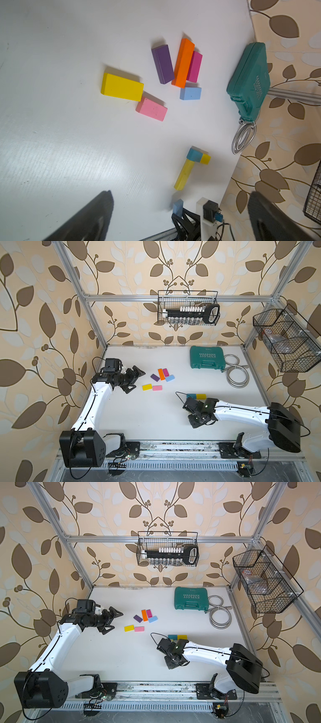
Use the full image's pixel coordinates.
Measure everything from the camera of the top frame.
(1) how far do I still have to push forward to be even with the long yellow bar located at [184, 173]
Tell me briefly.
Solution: 9.3 inches more.
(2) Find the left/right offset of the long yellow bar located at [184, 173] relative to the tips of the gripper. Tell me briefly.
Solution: About 0.4 inches right.
